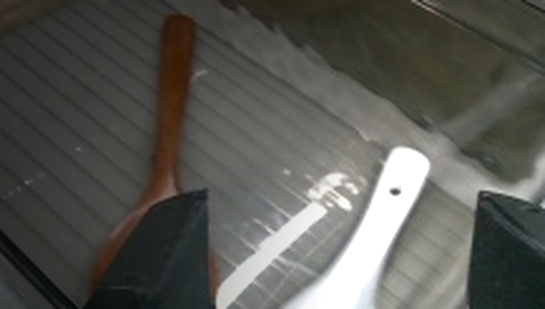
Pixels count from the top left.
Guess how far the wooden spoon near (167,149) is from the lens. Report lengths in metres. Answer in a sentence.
The wooden spoon near (167,149) is at a depth of 0.230 meters.
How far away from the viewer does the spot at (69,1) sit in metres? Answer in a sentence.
The spot at (69,1) lies at roughly 0.294 meters from the camera.
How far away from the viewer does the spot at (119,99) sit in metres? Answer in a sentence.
Looking through the camera, the spot at (119,99) is about 0.253 meters away.
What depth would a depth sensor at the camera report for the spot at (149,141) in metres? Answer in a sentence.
Looking through the camera, the spot at (149,141) is about 0.239 meters away.
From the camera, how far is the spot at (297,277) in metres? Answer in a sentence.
From where the picture was taken, the spot at (297,277) is about 0.203 meters away.
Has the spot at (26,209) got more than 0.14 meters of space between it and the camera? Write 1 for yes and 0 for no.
1
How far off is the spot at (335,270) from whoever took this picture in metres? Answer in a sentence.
In camera coordinates, the spot at (335,270) has a depth of 0.191 meters.
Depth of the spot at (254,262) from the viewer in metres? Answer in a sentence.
From where the picture was taken, the spot at (254,262) is about 0.205 meters away.
